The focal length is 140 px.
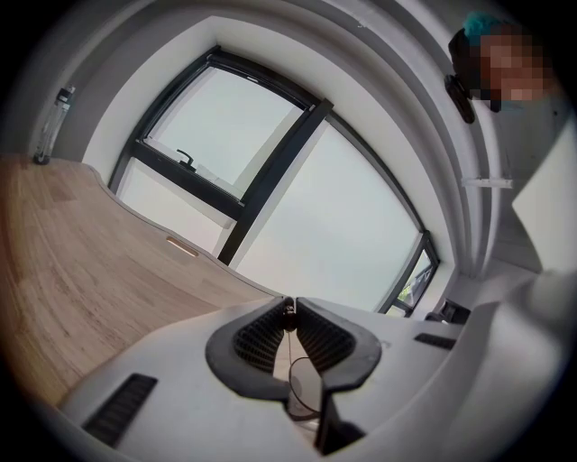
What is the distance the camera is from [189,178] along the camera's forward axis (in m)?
0.629

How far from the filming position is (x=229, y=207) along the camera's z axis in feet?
2.289

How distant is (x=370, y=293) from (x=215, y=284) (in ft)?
4.608

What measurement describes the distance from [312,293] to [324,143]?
1.096 metres

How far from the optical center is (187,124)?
591 millimetres

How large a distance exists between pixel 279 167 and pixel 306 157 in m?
0.245

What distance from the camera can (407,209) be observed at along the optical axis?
42.95 inches

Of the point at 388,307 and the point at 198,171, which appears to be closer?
the point at 198,171

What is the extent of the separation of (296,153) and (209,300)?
748 mm

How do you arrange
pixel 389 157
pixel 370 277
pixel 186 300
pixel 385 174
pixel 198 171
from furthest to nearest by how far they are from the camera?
pixel 370 277 → pixel 385 174 → pixel 389 157 → pixel 198 171 → pixel 186 300

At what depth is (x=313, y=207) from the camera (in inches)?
34.38

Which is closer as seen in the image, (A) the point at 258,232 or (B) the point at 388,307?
(A) the point at 258,232

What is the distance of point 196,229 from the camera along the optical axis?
71.7cm

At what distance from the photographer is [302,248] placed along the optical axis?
2.977 feet

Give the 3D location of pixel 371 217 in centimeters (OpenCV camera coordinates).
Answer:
(68.1, -11.2, 100.2)

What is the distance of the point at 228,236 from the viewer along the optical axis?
68.9 cm

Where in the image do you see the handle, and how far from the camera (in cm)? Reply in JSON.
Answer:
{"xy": [289, 323], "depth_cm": 9.1}

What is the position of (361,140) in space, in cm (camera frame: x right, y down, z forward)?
(53.1, -65.9, 81.4)
